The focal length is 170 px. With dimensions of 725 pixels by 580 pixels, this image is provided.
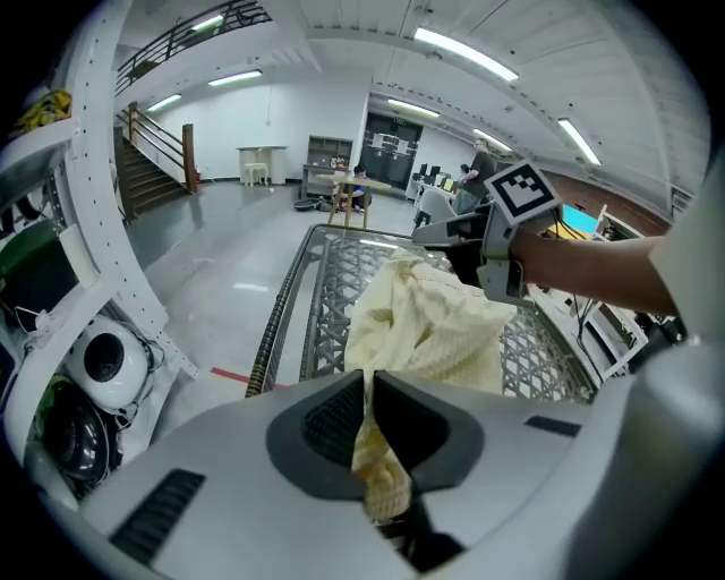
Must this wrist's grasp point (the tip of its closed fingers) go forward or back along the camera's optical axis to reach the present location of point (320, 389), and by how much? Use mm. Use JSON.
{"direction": "back", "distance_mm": 30}

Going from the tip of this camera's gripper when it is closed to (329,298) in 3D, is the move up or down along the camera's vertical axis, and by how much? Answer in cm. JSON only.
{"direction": "up", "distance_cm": 4.0}

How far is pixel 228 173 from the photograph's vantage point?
269.3 cm

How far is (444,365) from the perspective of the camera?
16.4 cm

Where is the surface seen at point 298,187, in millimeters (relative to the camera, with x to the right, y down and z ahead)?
(-1392, -2133, 3117)

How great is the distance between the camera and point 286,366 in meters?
0.176

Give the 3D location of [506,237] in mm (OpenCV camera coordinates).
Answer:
(147, -55, 145)

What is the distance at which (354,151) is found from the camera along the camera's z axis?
2898mm

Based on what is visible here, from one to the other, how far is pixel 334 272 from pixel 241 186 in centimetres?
397.4

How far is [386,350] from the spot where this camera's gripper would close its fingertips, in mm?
55

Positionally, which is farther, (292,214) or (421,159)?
(421,159)

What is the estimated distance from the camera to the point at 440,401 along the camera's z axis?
0.212ft

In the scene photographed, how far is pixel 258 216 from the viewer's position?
79.88 inches

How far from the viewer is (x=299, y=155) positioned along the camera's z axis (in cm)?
281.2

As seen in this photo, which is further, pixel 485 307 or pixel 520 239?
pixel 485 307

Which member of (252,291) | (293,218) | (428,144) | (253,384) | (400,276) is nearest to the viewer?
(253,384)

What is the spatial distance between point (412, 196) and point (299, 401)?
20.682ft

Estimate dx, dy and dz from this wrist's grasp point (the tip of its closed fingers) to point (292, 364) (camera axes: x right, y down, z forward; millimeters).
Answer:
(-92, 32, 70)

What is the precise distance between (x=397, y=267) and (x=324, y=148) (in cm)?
383.6

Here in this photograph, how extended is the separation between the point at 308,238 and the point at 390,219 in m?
3.110

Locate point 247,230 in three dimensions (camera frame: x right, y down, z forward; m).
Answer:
(-1.381, -0.698, 1.717)

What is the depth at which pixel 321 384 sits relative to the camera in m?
0.085

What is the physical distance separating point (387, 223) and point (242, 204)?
7.918ft

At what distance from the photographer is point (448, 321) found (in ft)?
0.695

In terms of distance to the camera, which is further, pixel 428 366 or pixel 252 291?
pixel 252 291

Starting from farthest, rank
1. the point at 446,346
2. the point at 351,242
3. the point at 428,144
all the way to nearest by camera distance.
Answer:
the point at 428,144, the point at 351,242, the point at 446,346

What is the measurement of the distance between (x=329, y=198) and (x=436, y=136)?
4184mm
